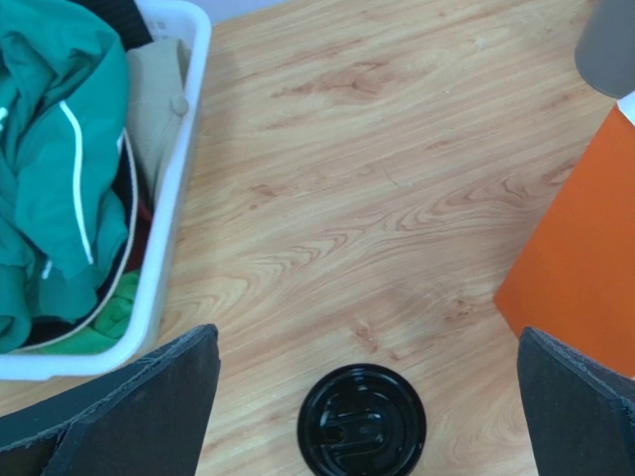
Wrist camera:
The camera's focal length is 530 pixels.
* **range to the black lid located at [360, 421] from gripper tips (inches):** 10
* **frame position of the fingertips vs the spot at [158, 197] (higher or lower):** lower
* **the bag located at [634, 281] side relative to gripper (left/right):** right
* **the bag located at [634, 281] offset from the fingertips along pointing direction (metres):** 0.10
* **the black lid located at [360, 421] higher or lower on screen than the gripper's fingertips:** lower
